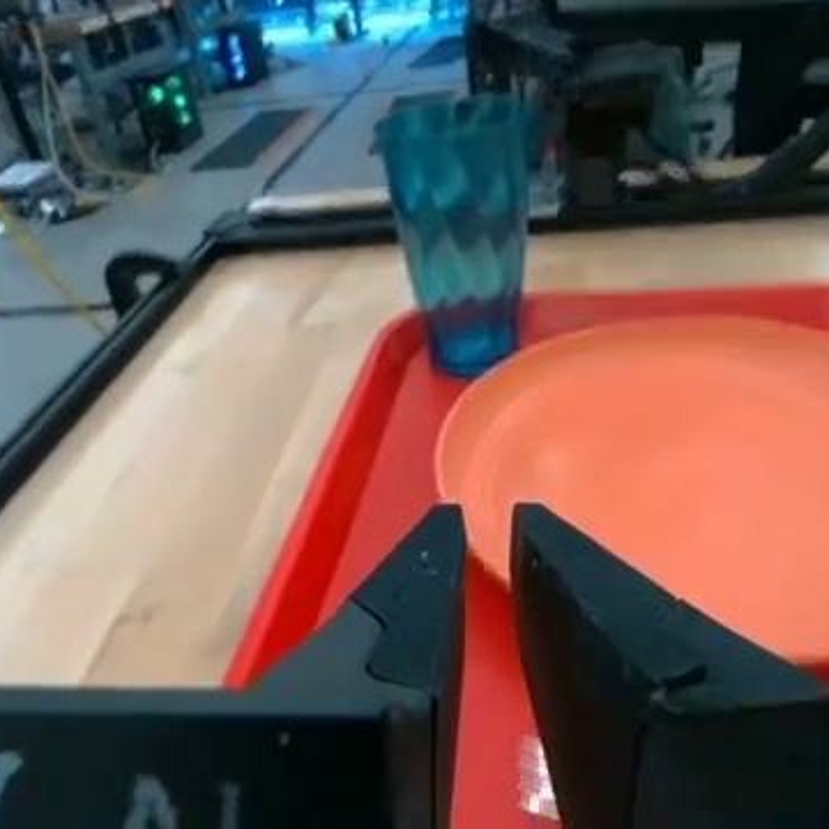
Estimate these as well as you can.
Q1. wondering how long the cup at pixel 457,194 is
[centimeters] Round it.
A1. Probably 17 centimeters.

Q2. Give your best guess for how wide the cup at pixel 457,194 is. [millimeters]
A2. Somewhere near 76 millimeters.

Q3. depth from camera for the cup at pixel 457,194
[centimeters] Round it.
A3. 42 centimeters.

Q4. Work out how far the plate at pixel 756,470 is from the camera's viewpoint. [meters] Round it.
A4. 0.38 meters or so.

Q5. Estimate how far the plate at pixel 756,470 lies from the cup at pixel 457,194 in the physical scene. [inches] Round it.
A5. 9 inches or so.

